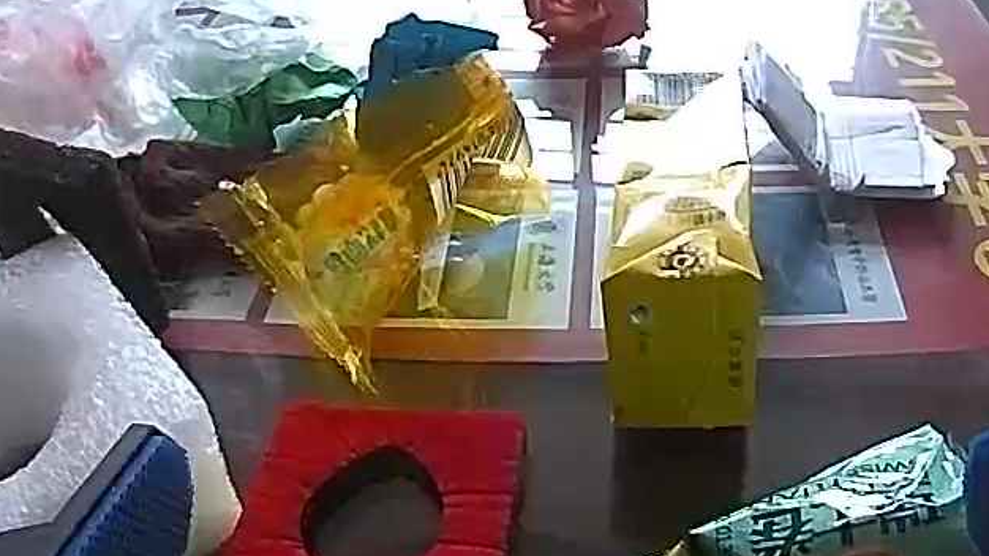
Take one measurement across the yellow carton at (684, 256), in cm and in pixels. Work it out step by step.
Physical size ≈ 3.4 cm
Edges: (604, 261), (754, 252)
Apparent size = sqrt((754 - 604)^2 + (261 - 252)^2) = 150 px
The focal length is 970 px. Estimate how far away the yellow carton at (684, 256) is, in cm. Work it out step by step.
Depth = focal length * physical size / apparent size = 970 * 3.4 / 150 = 22.0 cm
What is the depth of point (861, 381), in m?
0.257
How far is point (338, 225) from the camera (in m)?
0.259
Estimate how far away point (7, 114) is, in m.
0.277
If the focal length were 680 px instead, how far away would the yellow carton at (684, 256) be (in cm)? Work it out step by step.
Depth = focal length * physical size / apparent size = 680 * 3.4 / 150 = 15.4 cm
